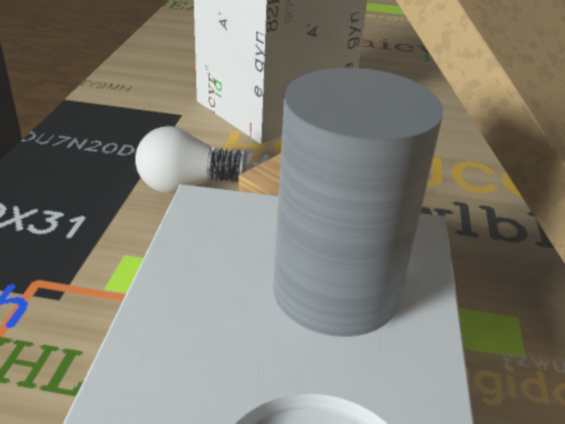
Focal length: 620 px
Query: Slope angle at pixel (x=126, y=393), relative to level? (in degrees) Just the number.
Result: 0
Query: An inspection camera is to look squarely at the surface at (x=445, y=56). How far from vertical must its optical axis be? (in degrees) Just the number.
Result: 90
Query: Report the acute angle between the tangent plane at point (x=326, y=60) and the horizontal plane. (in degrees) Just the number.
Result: 90
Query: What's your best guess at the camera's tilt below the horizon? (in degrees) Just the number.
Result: 36
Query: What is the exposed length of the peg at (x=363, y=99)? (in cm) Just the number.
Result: 5.7
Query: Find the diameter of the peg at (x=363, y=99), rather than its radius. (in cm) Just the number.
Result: 3.5
